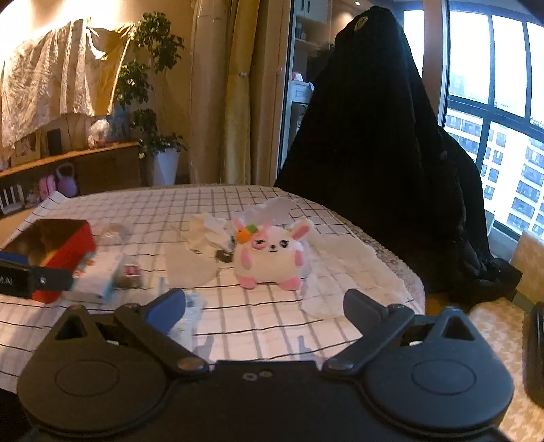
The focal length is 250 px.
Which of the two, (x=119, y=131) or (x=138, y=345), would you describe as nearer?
(x=138, y=345)

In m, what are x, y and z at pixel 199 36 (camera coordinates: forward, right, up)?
(1.397, -0.494, 1.425)

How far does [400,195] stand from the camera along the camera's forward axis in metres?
0.66

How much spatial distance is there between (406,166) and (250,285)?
56.8 centimetres

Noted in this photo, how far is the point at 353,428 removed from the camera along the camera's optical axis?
0.04m

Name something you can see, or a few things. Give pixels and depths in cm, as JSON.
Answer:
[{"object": "open red tin", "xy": [64, 248], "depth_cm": 32.8}]

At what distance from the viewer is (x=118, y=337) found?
0.246 feet

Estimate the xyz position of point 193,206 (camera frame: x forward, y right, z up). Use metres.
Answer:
(0.642, -0.192, 0.067)

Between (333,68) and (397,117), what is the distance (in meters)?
0.31

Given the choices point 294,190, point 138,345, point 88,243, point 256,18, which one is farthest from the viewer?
point 256,18

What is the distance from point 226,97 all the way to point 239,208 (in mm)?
1292

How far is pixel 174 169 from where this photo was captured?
1874mm

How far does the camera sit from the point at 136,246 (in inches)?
18.05

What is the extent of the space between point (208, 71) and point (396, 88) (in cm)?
141.5

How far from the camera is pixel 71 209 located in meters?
0.59

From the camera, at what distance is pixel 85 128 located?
153.7cm

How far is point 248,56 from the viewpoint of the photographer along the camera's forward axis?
1.44m

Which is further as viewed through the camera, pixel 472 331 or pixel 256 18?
pixel 256 18
